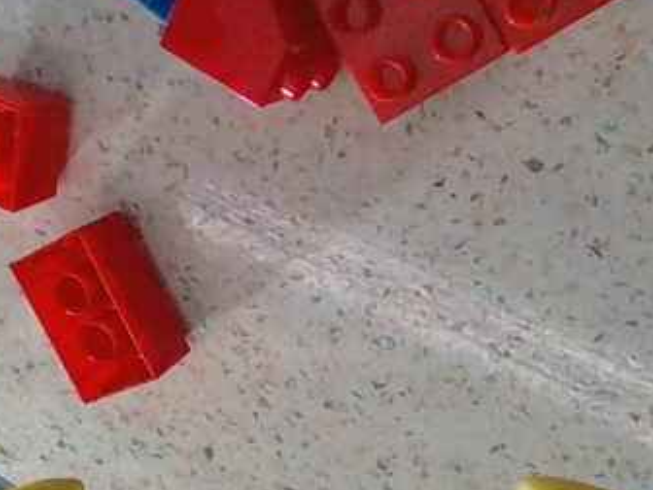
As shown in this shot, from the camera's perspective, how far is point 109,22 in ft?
0.687

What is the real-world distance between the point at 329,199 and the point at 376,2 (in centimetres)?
5.7

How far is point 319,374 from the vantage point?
0.722ft

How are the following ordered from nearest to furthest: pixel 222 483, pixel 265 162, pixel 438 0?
pixel 438 0 < pixel 265 162 < pixel 222 483

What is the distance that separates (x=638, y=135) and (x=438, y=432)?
0.094 metres

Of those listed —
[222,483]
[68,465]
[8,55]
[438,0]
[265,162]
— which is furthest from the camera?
[68,465]

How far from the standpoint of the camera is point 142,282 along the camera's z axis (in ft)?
0.723

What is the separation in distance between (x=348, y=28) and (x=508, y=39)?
33 mm

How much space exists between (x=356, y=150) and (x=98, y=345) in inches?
3.70

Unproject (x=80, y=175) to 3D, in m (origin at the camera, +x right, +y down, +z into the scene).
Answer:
(-0.076, -0.021, 0.230)

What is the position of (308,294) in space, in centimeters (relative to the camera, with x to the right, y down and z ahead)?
(-0.5, 1.4, 21.3)

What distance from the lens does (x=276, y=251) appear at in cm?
21.3

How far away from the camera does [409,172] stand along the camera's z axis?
19.1 centimetres

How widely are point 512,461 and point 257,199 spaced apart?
9.8cm

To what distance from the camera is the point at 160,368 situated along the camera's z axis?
0.703 feet

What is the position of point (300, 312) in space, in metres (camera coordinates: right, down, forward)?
(-0.008, 0.019, 0.216)

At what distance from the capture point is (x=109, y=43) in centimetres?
21.1

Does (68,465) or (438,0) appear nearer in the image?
(438,0)

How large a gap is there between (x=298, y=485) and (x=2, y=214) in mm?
130

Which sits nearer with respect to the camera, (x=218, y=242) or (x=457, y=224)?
(x=457, y=224)

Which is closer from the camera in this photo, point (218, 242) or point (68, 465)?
point (218, 242)

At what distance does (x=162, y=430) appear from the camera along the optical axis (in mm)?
250

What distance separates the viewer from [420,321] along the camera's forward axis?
0.203m
